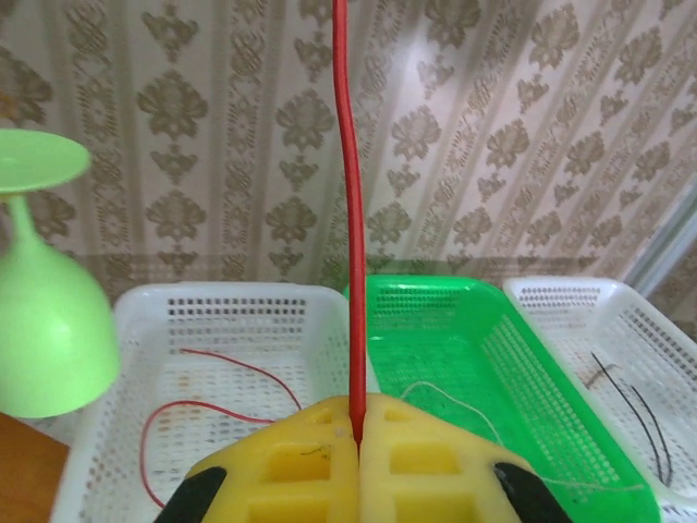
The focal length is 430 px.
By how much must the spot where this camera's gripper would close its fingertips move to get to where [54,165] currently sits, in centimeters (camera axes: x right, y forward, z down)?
(-16.1, 13.1, -8.6)

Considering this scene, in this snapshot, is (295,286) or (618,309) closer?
(295,286)

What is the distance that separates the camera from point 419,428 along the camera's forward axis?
7.5 centimetres

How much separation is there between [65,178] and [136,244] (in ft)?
1.09

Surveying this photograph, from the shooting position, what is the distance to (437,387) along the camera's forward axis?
58.7 centimetres

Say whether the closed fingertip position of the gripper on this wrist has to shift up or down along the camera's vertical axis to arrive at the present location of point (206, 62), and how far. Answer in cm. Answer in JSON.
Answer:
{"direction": "up", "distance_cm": 23.4}

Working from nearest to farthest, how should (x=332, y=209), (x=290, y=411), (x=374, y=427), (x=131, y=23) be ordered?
(x=374, y=427)
(x=131, y=23)
(x=290, y=411)
(x=332, y=209)

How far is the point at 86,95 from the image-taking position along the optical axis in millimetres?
411

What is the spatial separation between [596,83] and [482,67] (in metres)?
0.18

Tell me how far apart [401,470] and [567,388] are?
0.52 meters

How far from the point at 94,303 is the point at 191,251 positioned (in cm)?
27.6

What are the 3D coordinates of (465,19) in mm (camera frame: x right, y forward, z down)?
(124, 461, -267)

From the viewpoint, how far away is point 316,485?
60 mm

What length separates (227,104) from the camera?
1.480ft

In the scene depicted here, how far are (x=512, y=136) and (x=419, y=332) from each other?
0.31 metres

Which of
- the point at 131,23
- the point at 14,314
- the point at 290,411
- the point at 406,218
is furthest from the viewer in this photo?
the point at 406,218

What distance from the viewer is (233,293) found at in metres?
0.51

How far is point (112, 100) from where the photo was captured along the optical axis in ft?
1.38

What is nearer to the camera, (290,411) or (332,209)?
(290,411)

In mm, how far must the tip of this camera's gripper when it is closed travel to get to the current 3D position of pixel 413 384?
511

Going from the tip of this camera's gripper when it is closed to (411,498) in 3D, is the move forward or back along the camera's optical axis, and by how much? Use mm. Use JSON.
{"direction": "back", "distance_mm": 35}

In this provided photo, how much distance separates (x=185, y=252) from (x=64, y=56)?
0.803ft

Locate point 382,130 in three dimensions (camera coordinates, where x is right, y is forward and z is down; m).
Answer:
(0.037, 0.518, -0.161)

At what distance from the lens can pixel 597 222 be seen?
727mm

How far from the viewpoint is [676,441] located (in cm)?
59.6

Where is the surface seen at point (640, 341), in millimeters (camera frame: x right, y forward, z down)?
(465, 676, 128)

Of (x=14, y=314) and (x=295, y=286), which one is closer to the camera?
(x=14, y=314)
